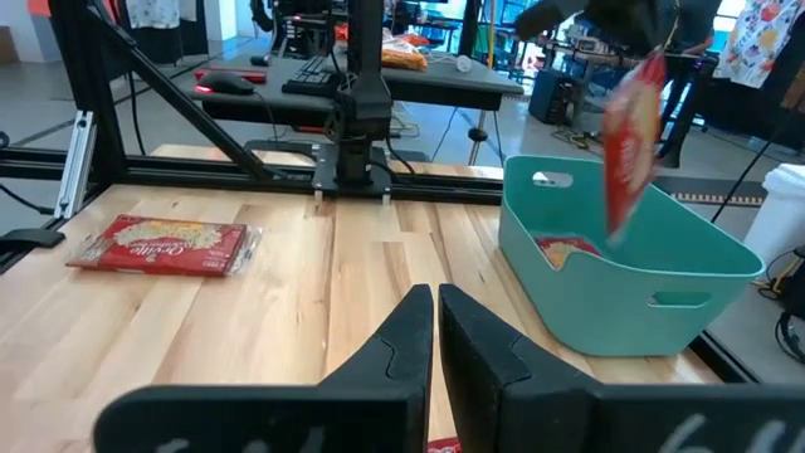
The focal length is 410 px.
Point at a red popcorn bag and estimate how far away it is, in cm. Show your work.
Location: (630, 123)
Opposite edges: (604, 141), (654, 144)
Apparent span = √((654 − 604)² + (144 − 141)²) = 50 px
Actual span ≈ 3.9 cm
Depth = focal length × actual span ÷ apparent span = 410 × 3.9 ÷ 50 = 32.0 cm
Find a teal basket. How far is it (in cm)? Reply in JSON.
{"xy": [630, 301], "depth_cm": 36.0}
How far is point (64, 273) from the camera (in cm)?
42.2
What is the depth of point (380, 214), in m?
0.62
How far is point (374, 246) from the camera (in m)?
0.54
